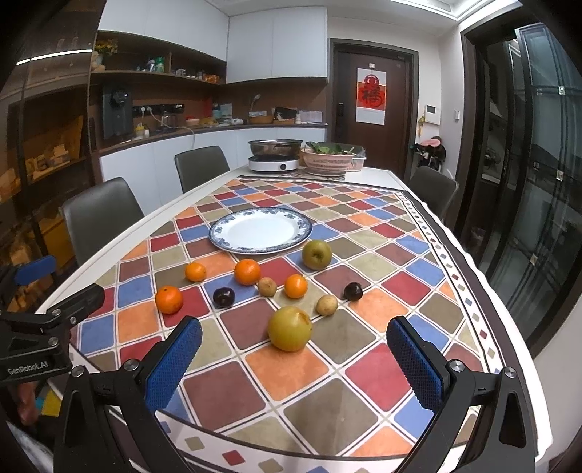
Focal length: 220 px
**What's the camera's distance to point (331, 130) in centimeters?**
211

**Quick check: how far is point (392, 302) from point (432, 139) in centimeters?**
232

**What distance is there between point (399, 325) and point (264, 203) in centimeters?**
58

